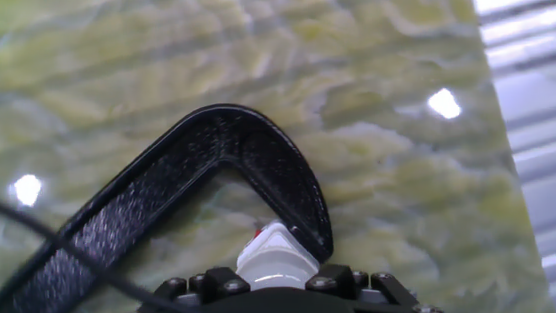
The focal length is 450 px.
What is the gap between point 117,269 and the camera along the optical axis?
0.320 metres

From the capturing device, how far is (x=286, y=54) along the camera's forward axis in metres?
0.318

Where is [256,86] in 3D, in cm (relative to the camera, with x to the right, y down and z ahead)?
(-1.5, -5.0, 31.9)

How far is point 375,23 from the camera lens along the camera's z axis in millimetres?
316

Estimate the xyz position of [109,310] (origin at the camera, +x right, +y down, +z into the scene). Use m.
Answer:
(-0.119, 0.109, 0.326)

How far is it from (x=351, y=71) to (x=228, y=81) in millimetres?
87

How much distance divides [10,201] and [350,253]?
0.243 meters

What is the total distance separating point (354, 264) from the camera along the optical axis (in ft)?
1.054

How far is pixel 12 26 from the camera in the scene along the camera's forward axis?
32.1cm

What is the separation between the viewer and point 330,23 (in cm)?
31.7

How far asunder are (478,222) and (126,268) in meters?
0.251

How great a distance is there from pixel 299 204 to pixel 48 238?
0.173m

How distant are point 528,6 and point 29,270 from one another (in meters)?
0.391

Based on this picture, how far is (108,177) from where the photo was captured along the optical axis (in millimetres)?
323

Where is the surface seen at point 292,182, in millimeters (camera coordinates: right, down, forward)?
(10, 18, 307)

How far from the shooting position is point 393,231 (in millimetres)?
321

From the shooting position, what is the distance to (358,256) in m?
0.322

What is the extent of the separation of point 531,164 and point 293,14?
7.85 inches
